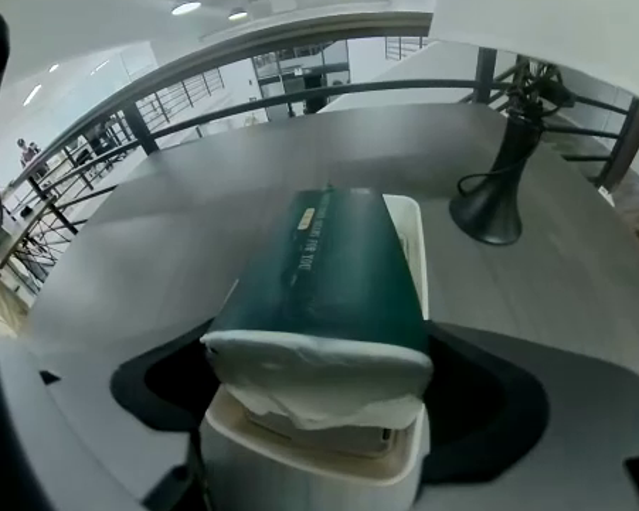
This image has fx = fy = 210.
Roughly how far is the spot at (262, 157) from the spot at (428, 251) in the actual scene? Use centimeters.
Approximately 38 centimeters
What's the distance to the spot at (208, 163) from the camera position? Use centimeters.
Approximately 46 centimeters
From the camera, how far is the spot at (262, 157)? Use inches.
Approximately 17 inches
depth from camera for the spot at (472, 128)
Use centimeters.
Approximately 40 centimeters
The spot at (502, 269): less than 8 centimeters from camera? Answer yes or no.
No
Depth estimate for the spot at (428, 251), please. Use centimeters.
Approximately 23 centimeters
